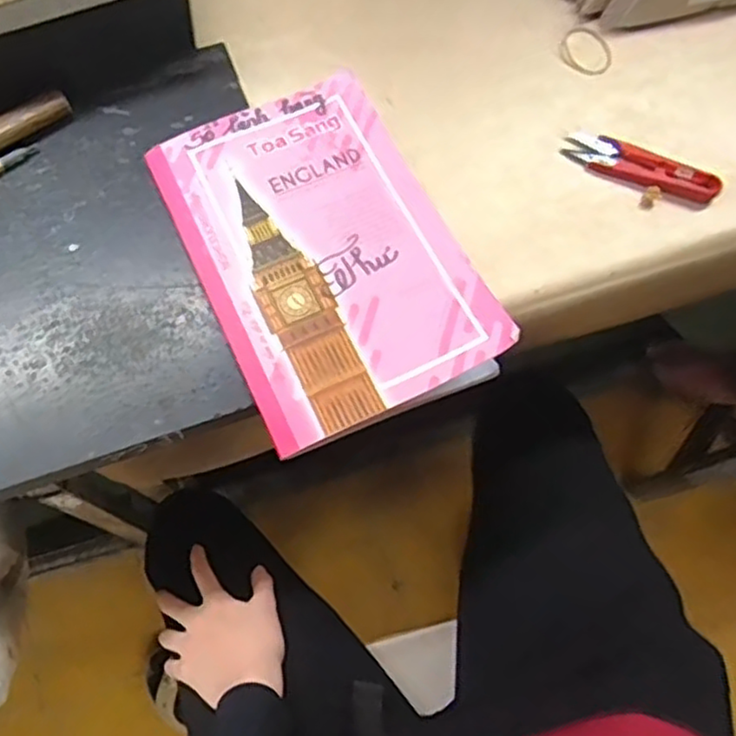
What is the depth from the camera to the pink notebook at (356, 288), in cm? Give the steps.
Edges: (252, 107), (391, 415)
Physical size across the view ≈ 23.3 cm
Size in the image = sqrt((391 - 252)^2 + (415 - 107)^2) = 338 px
Focal length ≈ 690 px
Distance from the camera = focal length * physical size / size in the image = 690 * 23.3 / 338 = 47.6 cm
